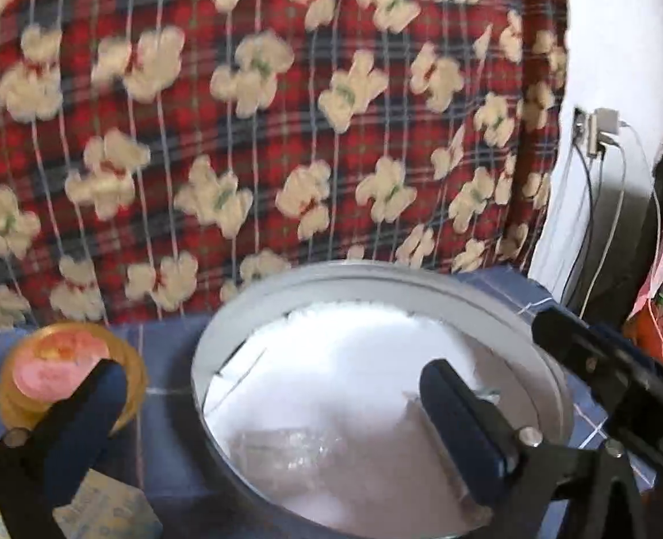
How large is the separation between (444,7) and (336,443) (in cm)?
44.2

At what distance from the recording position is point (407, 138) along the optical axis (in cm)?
36.3

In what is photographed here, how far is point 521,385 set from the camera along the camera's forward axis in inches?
10.55

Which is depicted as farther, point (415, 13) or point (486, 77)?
point (486, 77)

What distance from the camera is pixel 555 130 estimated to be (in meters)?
0.434

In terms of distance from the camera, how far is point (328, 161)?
0.340 m

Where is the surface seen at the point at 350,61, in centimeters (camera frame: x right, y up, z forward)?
(2.6, 20.1, 30.1)

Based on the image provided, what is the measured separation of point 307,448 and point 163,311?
20.9cm

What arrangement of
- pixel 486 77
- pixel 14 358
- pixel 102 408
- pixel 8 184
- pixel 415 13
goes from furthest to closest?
1. pixel 486 77
2. pixel 415 13
3. pixel 8 184
4. pixel 14 358
5. pixel 102 408

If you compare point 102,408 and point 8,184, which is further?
point 8,184

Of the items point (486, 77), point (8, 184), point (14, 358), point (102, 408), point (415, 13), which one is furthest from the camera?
point (486, 77)

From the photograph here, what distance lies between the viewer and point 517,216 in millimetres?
499

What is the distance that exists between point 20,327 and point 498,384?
469mm

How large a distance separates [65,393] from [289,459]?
0.494 ft

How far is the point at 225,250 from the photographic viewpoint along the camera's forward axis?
334mm

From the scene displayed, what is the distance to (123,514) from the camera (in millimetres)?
106

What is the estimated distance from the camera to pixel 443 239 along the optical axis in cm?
46.1

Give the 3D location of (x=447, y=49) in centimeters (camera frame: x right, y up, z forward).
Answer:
(14.3, 24.5, 32.8)

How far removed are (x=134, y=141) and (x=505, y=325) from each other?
0.361m

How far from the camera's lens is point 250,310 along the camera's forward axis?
29.1 cm

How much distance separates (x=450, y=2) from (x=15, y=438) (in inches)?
19.00

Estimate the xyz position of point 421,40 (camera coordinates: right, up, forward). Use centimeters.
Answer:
(10.8, 24.4, 31.6)

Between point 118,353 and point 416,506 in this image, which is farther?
point 118,353
